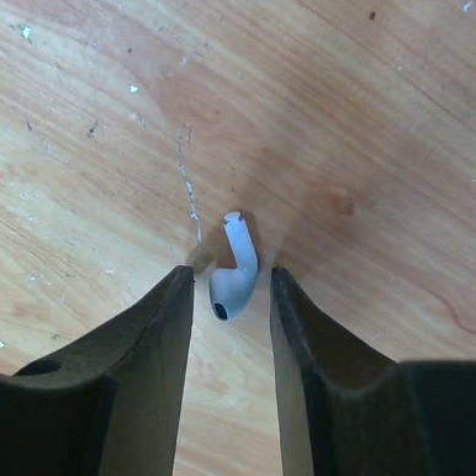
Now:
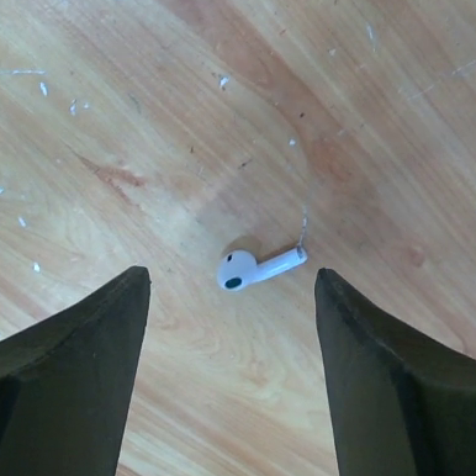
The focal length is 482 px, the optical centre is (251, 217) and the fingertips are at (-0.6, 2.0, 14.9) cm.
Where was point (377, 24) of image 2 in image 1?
out of view
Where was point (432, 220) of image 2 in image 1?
[343, 149]
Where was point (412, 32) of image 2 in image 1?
out of view
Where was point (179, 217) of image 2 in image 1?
[51, 211]
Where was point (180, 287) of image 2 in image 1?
[87, 292]
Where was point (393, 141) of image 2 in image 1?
[252, 53]
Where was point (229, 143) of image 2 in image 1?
[65, 108]
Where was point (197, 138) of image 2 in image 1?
[29, 111]
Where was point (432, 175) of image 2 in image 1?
[320, 89]
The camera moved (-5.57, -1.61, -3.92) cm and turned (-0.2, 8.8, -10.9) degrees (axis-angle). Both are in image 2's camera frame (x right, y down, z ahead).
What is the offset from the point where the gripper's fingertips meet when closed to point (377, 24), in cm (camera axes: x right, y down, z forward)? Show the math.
In image 1: out of view, so can't triangulate
Depth ≈ 13.8 cm
Right of the camera = (x − centre x) × depth / focal length = (377 − 251) × 13.8 / 482 = 3.6 cm
Down from the camera = (y − centre y) × depth / focal length = (24 − 217) × 13.8 / 482 = -5.5 cm
From the fingertips = (right, down, depth) − fingertips = (3.6, -5.5, 13.8) − (-0.6, 2.0, 14.9) = (4.2, -7.5, -1.1) cm
Between the fingers? no
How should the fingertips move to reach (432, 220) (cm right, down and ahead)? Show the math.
In image 1: (343, 149)
Lens distortion: small
With the camera's turn undone = (343, 149) rotated by (0.2, -8.8, 10.9) degrees = (279, 160)
Shift in x = 279 − 432 = -153 px
Pixels from centre = 279 − 251 = 28 px
Depth = (focal length × move right − pixels from centre × move ahead) / shift = (482 × (-5.57) − 28 × (-3.92)) / (-153) = (-2684.74 − (-109.76)) / (-153) = -2574.98 / (-153) = 16.8 cm
Right of the camera = (x − centre x) × depth / focal length = (432 − 251) × 16.8 / 482 = 6.3 cm
Down from the camera = (y − centre y) × depth / focal length = (220 − 217) × 16.8 / 482 = 0.1 cm
From the fingertips = (right, down, depth) − fingertips = (6.3, 0.1, 16.8) − (-0.6, 2.0, 14.9) = (6.9, -1.9, 1.9) cm
Between the fingers? no
